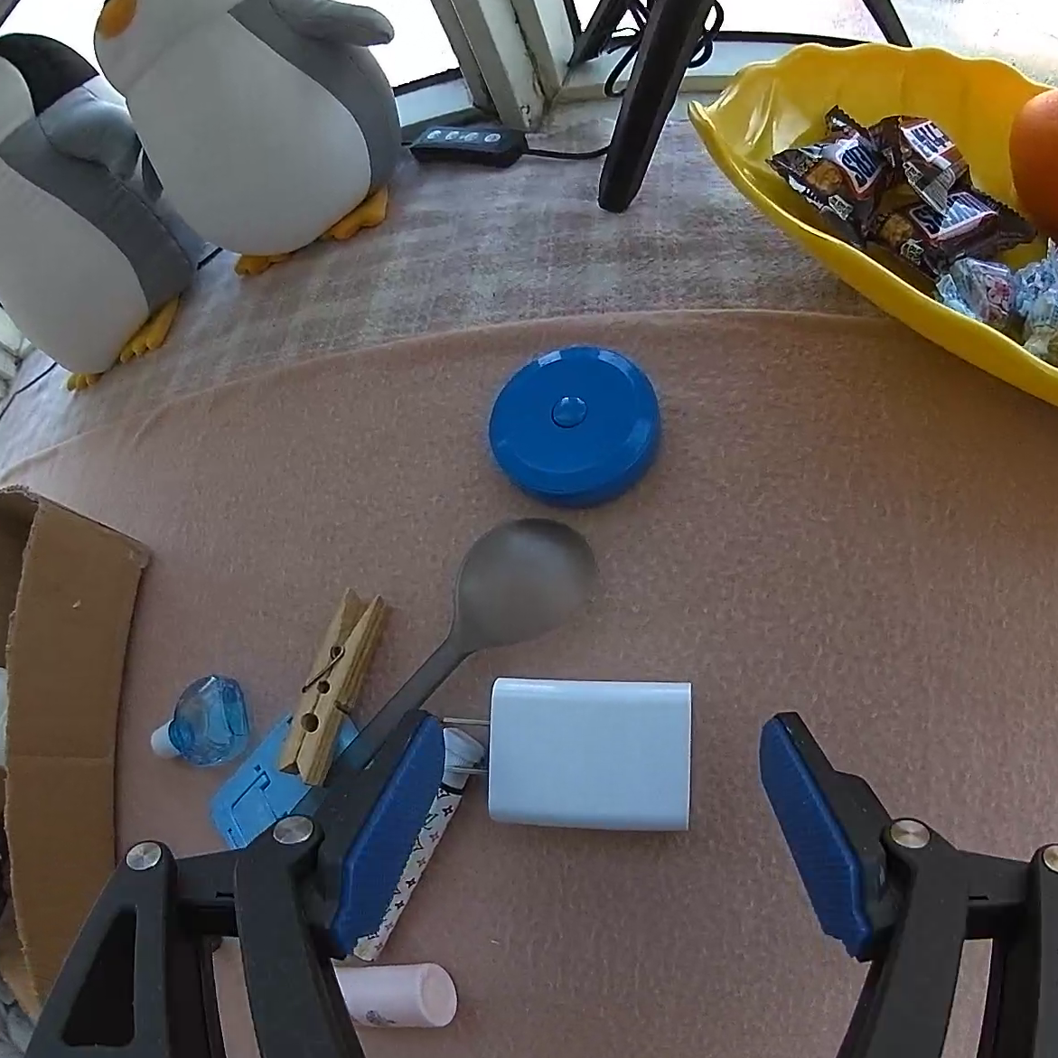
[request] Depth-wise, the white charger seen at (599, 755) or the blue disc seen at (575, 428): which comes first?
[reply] The white charger
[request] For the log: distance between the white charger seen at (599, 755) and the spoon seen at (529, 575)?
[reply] 2.1 inches
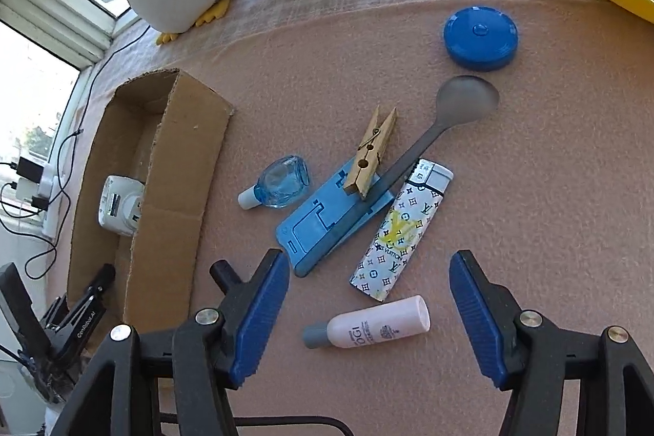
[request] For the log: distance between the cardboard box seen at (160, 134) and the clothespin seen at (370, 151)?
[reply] 5.7 inches
